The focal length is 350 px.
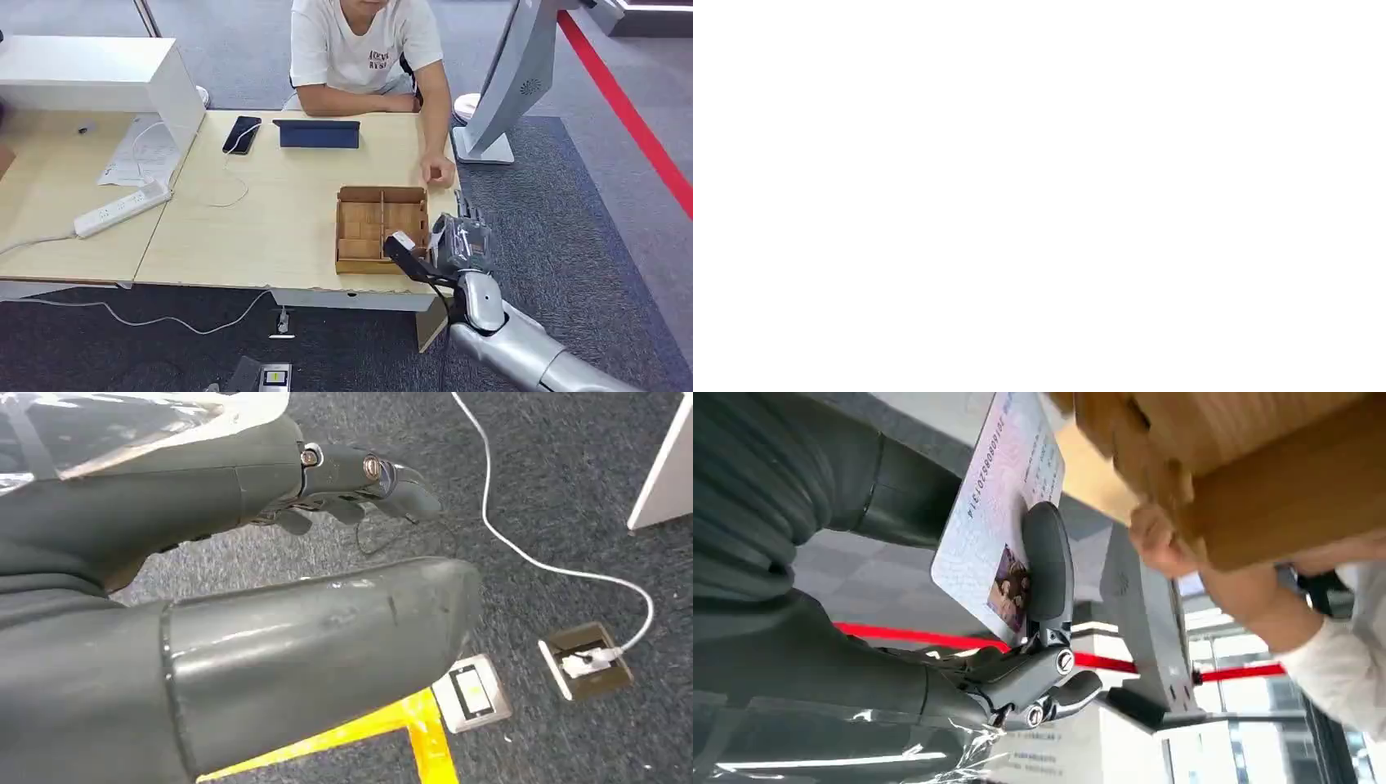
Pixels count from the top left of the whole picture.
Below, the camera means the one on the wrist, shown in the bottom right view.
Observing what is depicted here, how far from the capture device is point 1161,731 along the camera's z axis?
0.968 metres

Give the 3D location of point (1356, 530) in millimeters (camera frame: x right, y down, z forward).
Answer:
(134, -25, 148)

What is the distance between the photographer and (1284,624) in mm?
601

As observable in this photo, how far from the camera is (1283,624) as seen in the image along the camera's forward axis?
60.1 cm

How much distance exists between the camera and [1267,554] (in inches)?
6.82

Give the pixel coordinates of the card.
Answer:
(999,514)

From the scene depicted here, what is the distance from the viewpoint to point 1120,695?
1188 millimetres

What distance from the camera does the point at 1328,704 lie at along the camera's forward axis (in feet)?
2.054

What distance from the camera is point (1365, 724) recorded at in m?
0.592

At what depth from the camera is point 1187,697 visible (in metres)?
1.190
